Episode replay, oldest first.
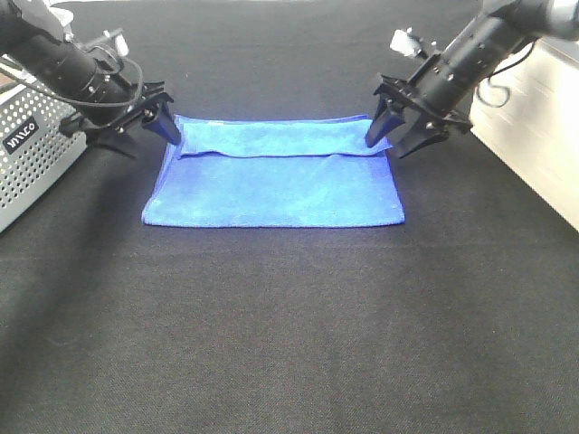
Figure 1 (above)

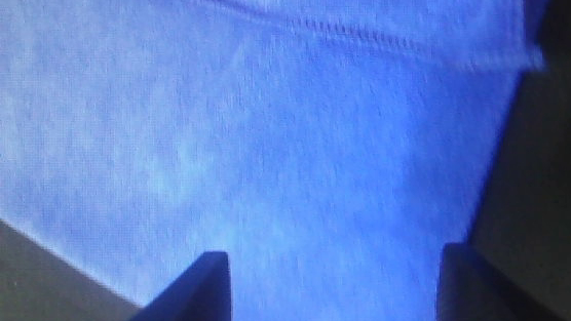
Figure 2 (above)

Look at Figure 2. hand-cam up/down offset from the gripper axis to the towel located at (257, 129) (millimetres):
5 up
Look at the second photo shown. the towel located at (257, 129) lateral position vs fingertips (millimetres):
28 to the left
